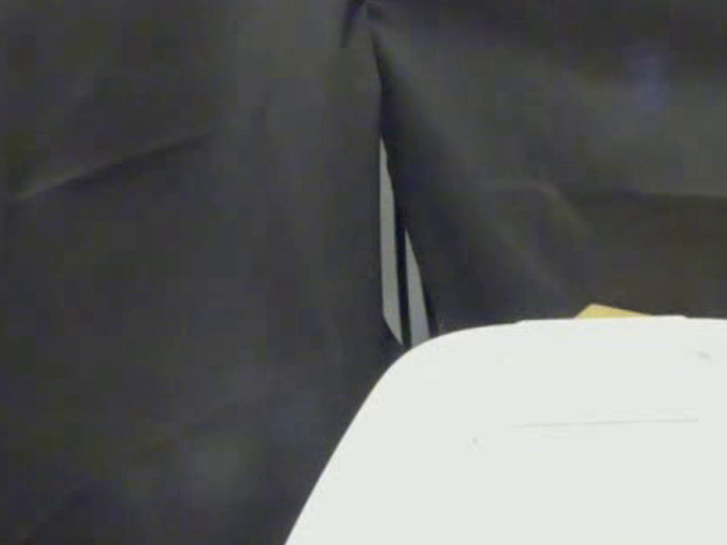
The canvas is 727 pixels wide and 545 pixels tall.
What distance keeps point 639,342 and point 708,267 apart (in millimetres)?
451

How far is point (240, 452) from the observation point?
0.801 m

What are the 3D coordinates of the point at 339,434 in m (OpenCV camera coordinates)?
(-0.050, 0.289, 0.898)

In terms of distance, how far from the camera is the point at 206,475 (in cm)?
77.0

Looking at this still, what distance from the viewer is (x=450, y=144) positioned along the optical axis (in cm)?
83.5

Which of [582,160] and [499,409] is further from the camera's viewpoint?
[582,160]

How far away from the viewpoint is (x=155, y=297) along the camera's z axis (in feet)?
2.369

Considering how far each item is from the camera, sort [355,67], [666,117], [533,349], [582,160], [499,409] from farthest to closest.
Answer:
[355,67] → [582,160] → [666,117] → [533,349] → [499,409]

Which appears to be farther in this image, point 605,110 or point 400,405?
point 605,110

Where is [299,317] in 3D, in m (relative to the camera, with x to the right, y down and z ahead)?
(-0.096, 0.071, 0.841)

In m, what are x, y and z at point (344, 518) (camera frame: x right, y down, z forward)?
(-0.013, 0.104, 0.203)

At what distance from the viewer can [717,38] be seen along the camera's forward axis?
1.739 ft

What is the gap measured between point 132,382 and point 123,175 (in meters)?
0.288

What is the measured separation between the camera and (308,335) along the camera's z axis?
0.853 metres

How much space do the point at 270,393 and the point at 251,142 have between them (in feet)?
1.291

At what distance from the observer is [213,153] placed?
2.421ft

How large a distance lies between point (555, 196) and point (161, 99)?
1.803ft

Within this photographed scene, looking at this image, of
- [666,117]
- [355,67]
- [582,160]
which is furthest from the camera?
[355,67]

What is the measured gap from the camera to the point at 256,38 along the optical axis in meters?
0.736

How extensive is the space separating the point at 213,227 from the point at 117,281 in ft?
0.494

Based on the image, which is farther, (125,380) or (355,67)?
(355,67)

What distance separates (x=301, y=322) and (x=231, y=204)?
22.0cm

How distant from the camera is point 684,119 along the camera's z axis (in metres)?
0.588
